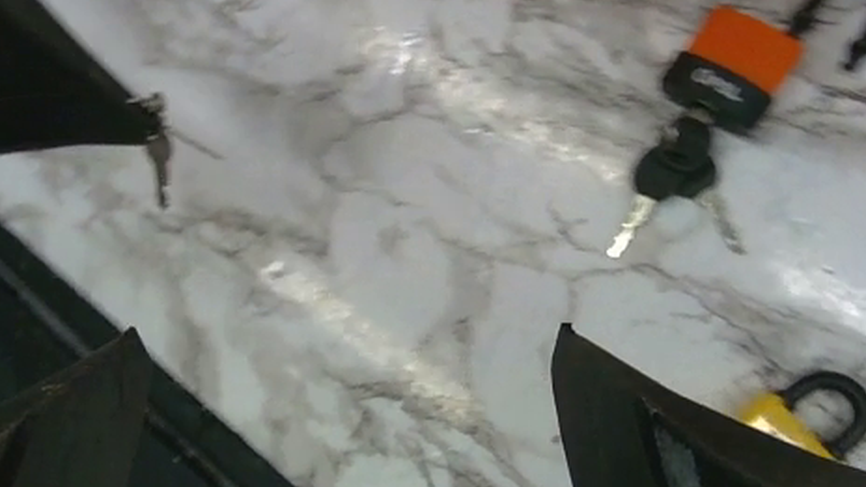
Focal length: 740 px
**Holding the marble at (407, 28) in place, would the gripper need a rightward shift to come in line with it? Return a boolean.**
true

**Quick one: in the image, is the marble at (407, 28) right of the thin silver key blade at (644, 206) or left of it?**
left

**Which vertical direction in the image is the thin silver key blade at (644, 206) from the marble at (407, 28)? Answer up or down.**
down

**So in this frame, is the gripper off to the left or the right of the small yellow padlock at (769, 415)?**
left

**Which way in the image, up or down, should the robot move the small yellow padlock at (769, 415) to put it at the marble at (407, 28)?**
up

